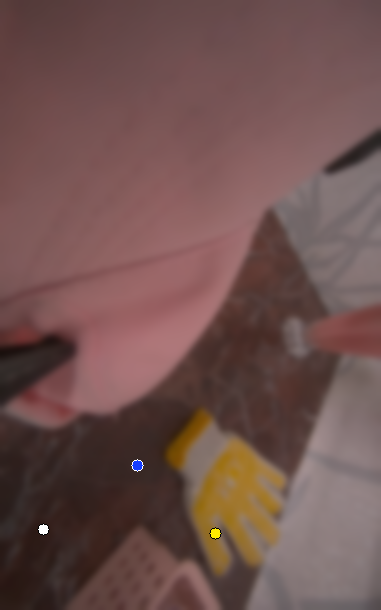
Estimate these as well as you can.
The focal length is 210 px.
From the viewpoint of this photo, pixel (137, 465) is 263 millimeters away.
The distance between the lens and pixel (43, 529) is 206 millimeters.
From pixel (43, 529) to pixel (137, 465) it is 93 millimeters.
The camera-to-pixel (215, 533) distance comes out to 285 millimeters.
